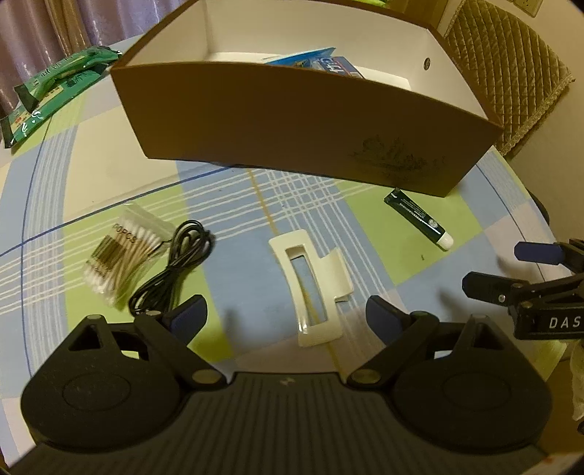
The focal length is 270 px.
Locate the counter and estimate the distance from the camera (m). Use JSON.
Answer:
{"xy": [237, 204], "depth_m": 0.248}

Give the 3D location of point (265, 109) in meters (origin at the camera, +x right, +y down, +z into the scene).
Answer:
(-0.017, -0.096, 0.196)

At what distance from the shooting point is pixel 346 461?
35 mm

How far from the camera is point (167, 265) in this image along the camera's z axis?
200mm

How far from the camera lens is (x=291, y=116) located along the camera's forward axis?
19.9 cm

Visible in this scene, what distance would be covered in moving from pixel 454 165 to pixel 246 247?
0.21 metres

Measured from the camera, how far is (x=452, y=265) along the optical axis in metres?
0.23

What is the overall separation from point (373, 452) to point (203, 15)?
464mm

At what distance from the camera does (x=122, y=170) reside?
0.25 meters

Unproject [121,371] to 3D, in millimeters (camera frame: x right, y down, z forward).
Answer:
(-43, 35, 54)

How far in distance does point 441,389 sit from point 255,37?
451 mm

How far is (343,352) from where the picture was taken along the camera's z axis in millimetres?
195

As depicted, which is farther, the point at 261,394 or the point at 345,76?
the point at 345,76

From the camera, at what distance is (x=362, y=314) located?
8.26 inches

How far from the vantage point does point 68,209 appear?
22.8cm

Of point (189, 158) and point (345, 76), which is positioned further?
point (189, 158)

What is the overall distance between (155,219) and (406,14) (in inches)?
35.63

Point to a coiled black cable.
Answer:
[175,263]

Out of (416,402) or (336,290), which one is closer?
(416,402)
